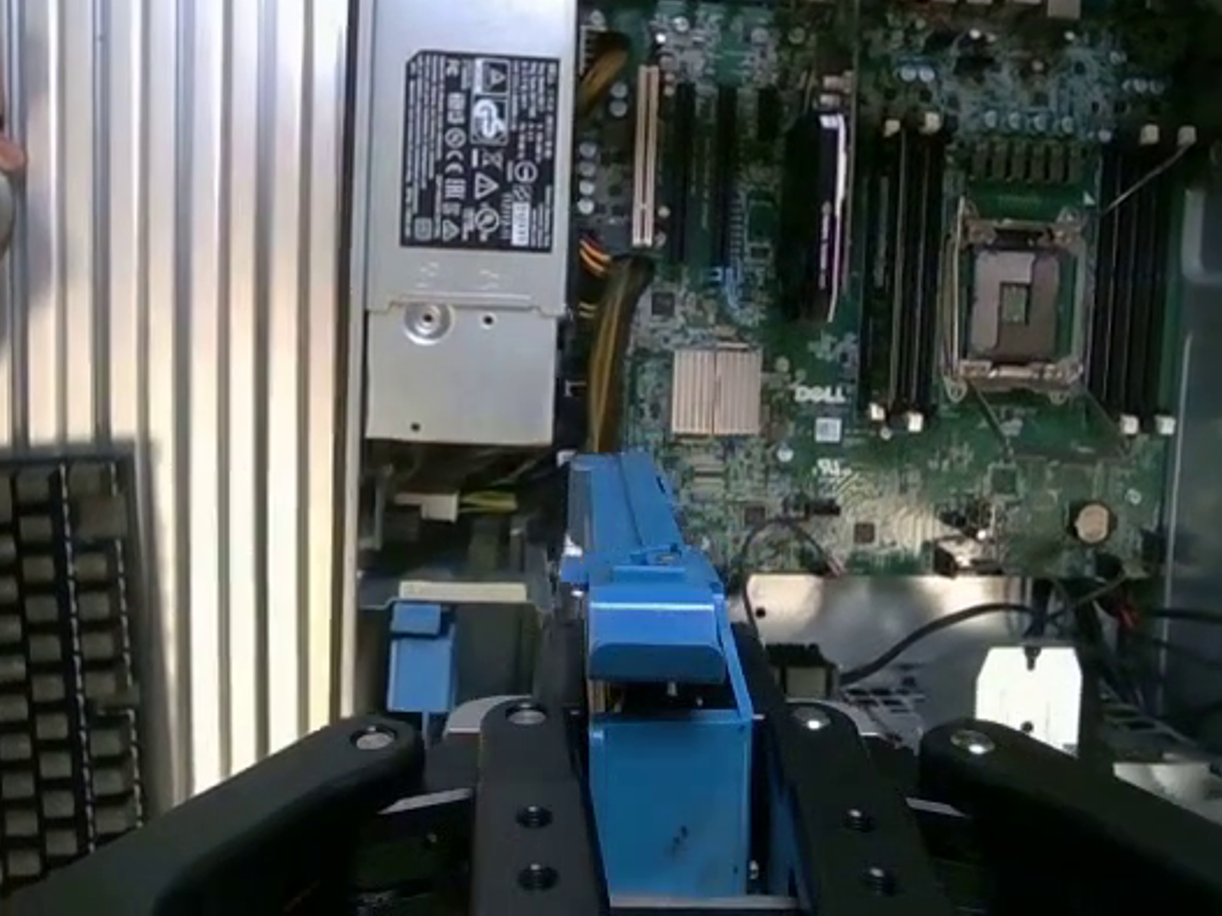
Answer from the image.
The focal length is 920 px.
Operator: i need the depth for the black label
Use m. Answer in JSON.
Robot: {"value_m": 0.302}
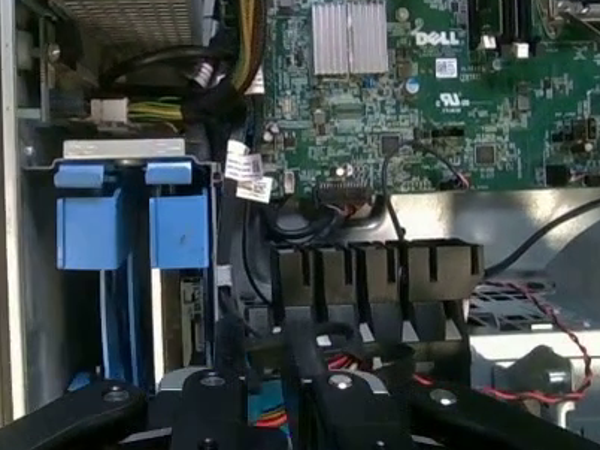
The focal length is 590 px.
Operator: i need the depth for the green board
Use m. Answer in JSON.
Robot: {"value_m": 0.357}
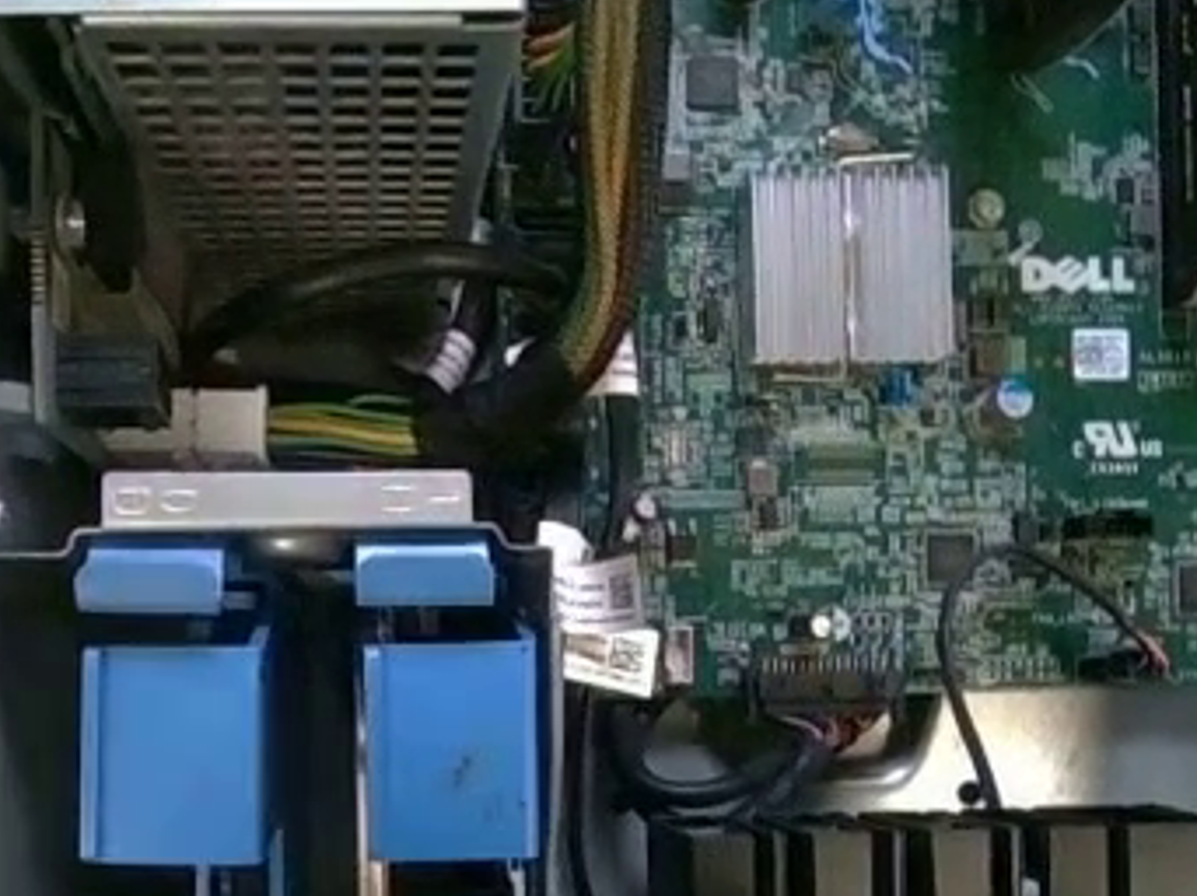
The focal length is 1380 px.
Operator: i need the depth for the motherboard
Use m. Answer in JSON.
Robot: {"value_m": 0.310}
